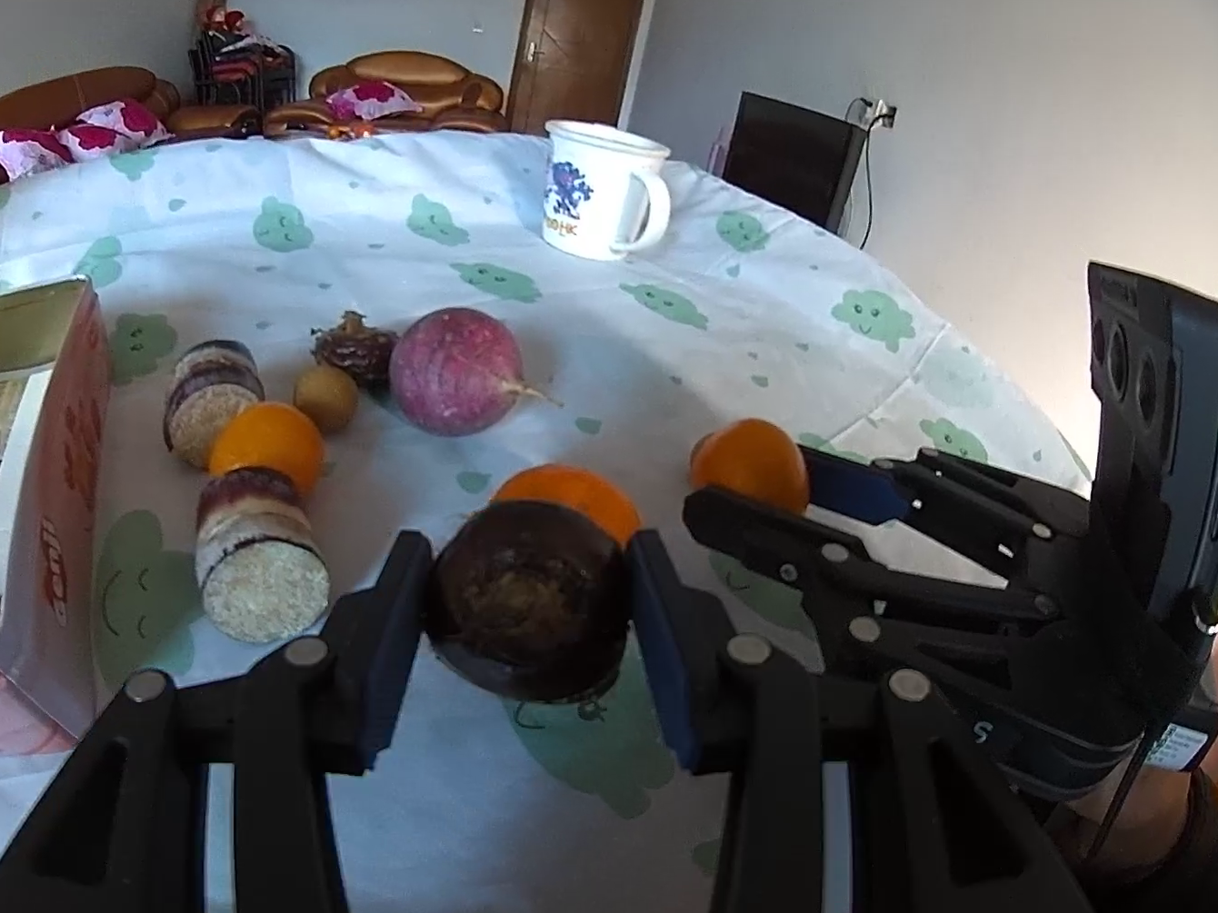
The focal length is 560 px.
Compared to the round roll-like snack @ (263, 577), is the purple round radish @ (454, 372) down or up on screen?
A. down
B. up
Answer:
B.
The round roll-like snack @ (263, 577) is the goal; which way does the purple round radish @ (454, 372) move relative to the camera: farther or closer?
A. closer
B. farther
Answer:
A.
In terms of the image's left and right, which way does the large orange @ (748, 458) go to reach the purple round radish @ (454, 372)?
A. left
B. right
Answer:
A.
